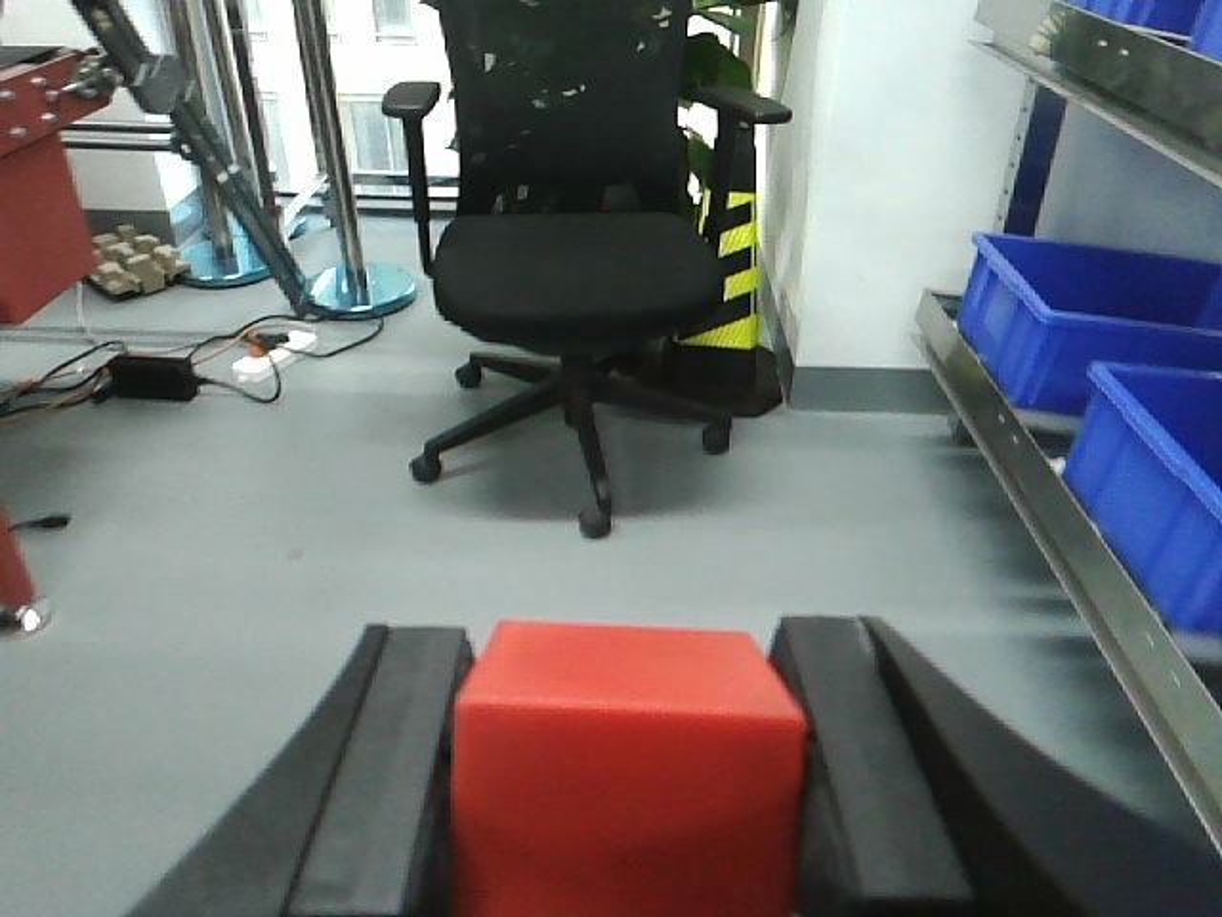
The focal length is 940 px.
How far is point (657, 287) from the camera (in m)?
1.551
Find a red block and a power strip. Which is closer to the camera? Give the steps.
Red block: at (631, 759), depth ≈ 9.0 cm
Power strip: at (252, 367), depth ≈ 218.6 cm
Comparison: 9.0 < 218.6
Answer: red block
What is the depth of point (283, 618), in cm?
152.5
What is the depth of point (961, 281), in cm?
190.0
